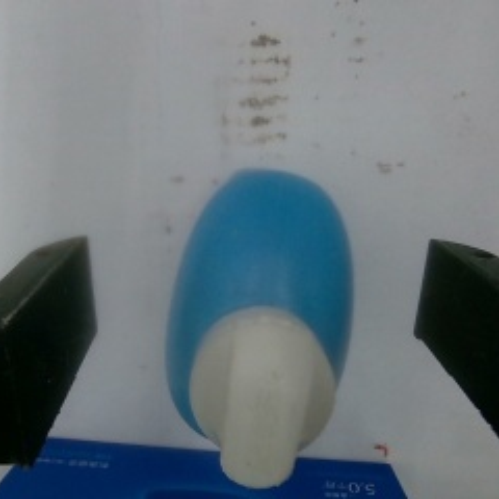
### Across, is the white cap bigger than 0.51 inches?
yes

